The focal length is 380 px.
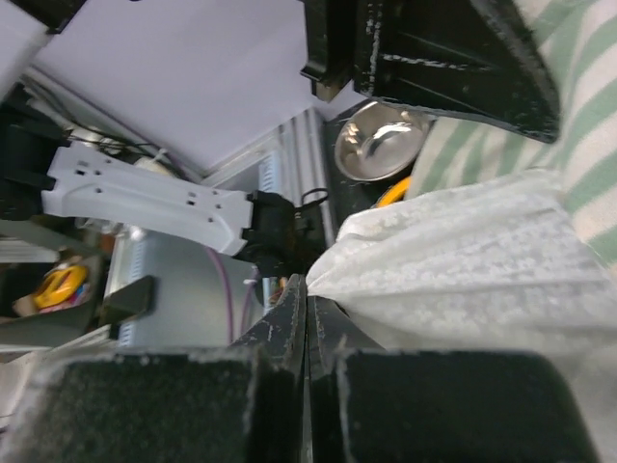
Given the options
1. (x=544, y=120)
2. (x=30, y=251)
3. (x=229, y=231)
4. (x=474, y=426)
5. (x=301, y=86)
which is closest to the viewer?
(x=474, y=426)

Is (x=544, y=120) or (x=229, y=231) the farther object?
(x=229, y=231)

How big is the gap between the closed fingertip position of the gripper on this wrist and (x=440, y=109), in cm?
9.4

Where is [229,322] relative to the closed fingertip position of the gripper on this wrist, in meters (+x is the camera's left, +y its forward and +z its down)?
(0.129, 0.448, 0.118)

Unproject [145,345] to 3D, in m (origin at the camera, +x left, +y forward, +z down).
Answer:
(0.310, 0.696, 0.204)

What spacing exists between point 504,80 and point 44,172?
37.4cm

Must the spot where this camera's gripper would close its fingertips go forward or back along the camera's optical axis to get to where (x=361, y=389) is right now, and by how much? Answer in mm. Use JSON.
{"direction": "back", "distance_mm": 117}

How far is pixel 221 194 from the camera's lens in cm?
42.2

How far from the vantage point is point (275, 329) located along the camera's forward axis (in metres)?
0.09

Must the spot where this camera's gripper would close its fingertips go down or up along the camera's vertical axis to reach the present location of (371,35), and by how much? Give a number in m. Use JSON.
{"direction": "up", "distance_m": 0.096}

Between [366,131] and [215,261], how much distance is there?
33.7cm

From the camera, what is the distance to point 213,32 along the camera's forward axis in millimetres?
559

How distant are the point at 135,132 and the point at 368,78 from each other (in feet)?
2.12

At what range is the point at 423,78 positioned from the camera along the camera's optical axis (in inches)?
6.33

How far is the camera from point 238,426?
0.104 feet

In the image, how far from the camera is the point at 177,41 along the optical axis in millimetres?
563

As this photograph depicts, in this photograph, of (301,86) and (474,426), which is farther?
(301,86)

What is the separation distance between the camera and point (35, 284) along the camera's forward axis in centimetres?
203.3

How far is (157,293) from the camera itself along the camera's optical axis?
0.74m

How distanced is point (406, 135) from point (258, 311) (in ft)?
1.11

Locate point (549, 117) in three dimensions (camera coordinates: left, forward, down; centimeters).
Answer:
(-9.0, 14.1, -4.5)

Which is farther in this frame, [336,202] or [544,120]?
[336,202]

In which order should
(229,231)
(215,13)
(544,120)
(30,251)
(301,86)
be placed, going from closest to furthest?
1. (544,120)
2. (229,231)
3. (215,13)
4. (301,86)
5. (30,251)

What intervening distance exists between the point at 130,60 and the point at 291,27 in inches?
10.00

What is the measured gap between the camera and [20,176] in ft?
1.05

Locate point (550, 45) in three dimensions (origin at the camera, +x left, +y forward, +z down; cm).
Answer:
(-8.5, 13.2, -6.7)

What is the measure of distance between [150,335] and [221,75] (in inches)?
18.92
